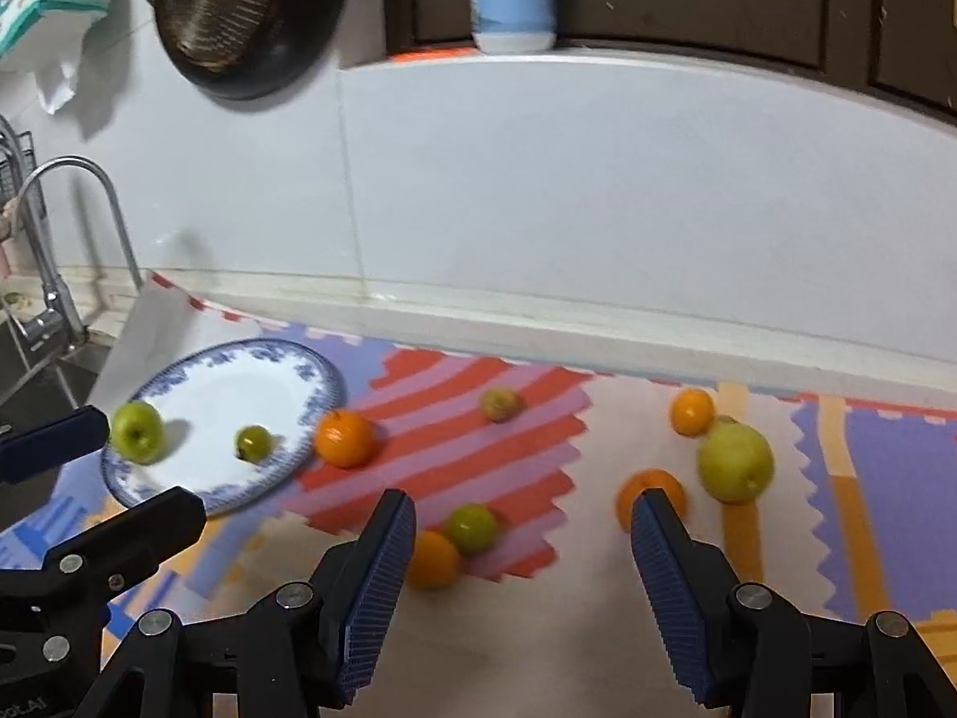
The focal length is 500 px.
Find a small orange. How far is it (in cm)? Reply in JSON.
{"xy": [346, 442], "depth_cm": 31.0}
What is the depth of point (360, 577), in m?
0.082
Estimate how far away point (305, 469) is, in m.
0.321
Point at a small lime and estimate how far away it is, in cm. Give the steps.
Location: (473, 526)
Endpoints: (454, 510), (490, 546)
Span in pixels = sqrt((490 - 454)**2 + (546 - 510)**2) = 51 px
True span ~ 2.8 cm
Depth = focal length * true span / span in pixels = 500 * 2.8 / 51 = 27.5 cm
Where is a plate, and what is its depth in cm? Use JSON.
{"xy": [270, 383], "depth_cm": 39.6}
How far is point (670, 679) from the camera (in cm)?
20.3
